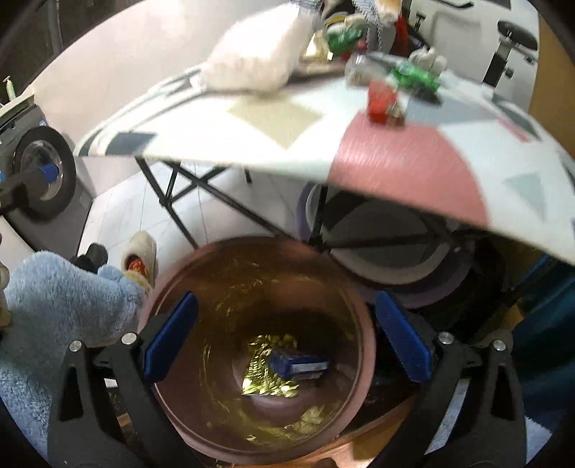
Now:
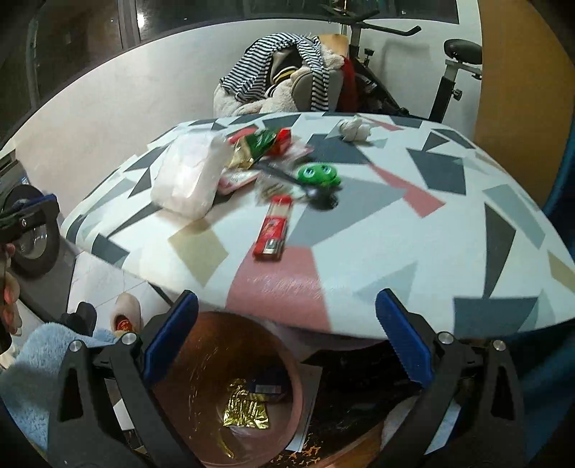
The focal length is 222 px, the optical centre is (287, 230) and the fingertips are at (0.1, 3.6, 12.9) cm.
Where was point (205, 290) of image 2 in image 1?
[289, 152]
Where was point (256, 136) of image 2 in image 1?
[337, 33]
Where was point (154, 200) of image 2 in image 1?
[205, 82]
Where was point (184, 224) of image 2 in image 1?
[248, 99]
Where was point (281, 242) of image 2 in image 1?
[402, 110]
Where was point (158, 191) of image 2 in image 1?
[214, 65]
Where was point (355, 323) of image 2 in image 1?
[510, 220]
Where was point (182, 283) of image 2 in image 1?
[248, 148]
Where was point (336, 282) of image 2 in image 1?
[484, 164]
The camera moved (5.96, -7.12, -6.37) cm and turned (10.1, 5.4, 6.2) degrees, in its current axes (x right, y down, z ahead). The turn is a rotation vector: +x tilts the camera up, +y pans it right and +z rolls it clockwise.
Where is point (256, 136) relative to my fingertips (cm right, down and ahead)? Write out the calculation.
Match in image 1: (337, 33)
Lens distortion: too large to triangulate
Estimated depth ≈ 28.6 cm
Right of the camera ≈ -4.3 cm
Down from the camera ≈ -13.0 cm
Offset = (right, down, depth) − fingertips = (-4.3, -13.0, 28.6) − (0.1, 3.6, 12.9) = (-4.4, -16.6, 15.7) cm
If I closed now, would that point be between the fingertips? no
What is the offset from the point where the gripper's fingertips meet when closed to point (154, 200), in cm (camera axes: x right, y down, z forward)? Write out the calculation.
Match in image 1: (205, 82)
Lens distortion: too large to triangulate
Estimated depth ≈ 25.2 cm
Right of the camera ≈ -17.5 cm
Down from the camera ≈ -3.9 cm
Offset = (right, down, depth) − fingertips = (-17.5, -3.9, 25.2) − (0.1, 3.6, 12.9) = (-17.6, -7.5, 12.3) cm
If I closed now, would that point be between the fingertips? no
